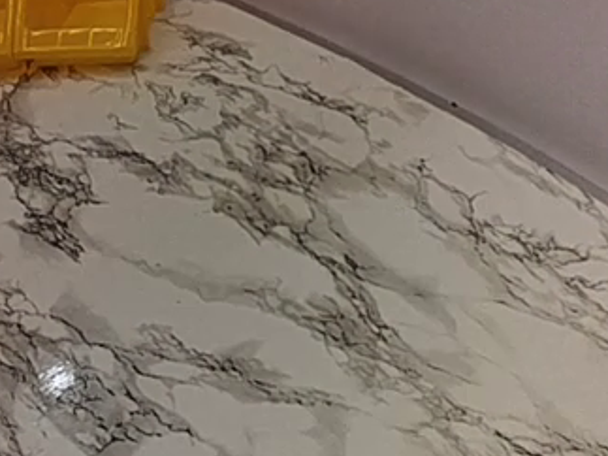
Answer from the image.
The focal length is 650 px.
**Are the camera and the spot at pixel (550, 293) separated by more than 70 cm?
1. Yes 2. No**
2

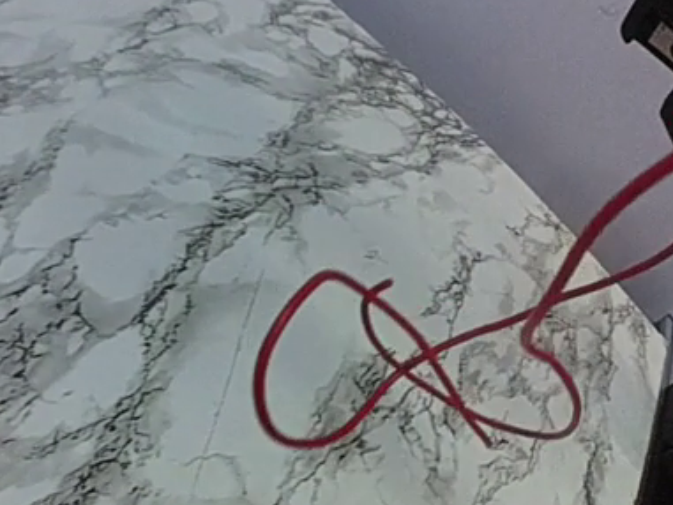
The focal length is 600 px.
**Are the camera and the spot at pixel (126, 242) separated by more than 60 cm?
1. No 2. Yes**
1

